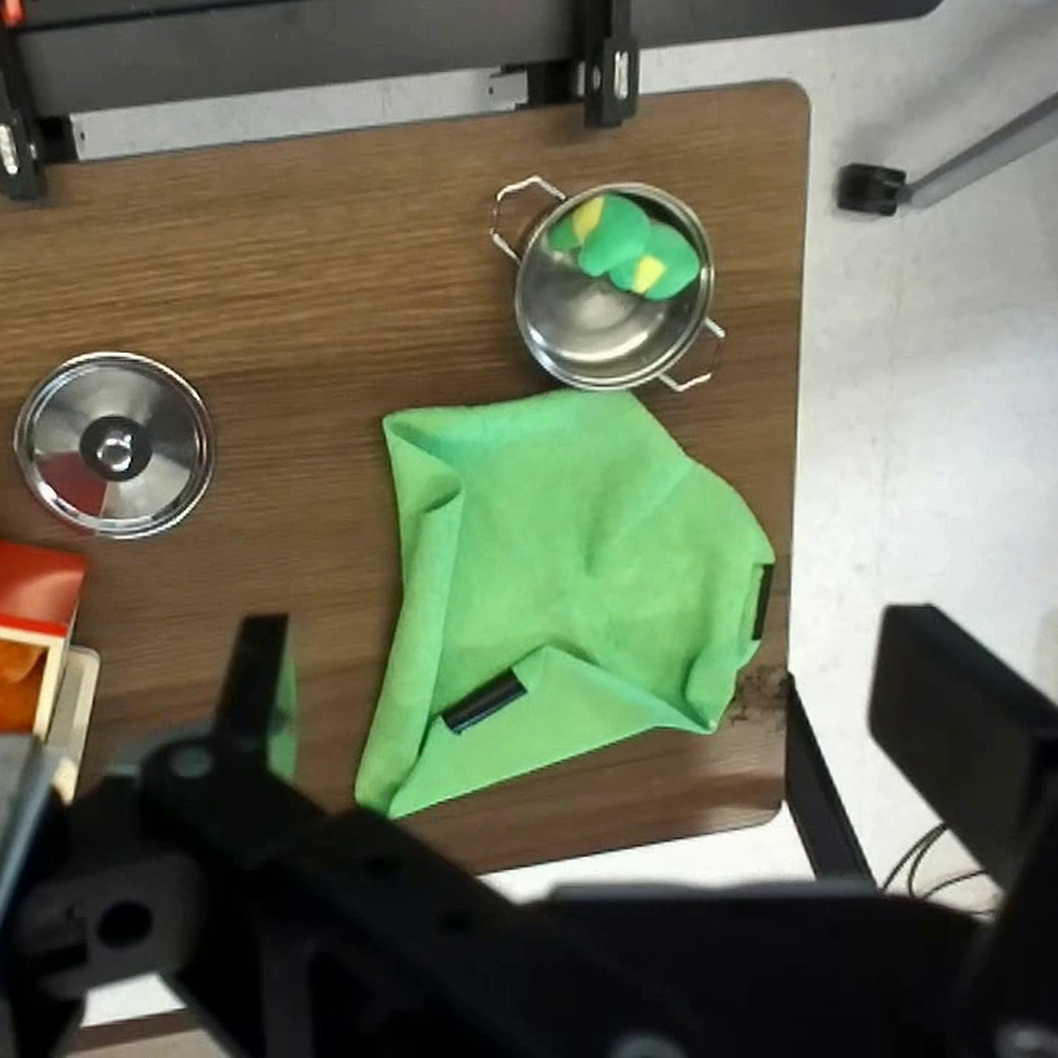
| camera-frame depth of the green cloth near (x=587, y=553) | 56.6 centimeters. |
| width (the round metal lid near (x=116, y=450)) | 9.2 centimeters. |
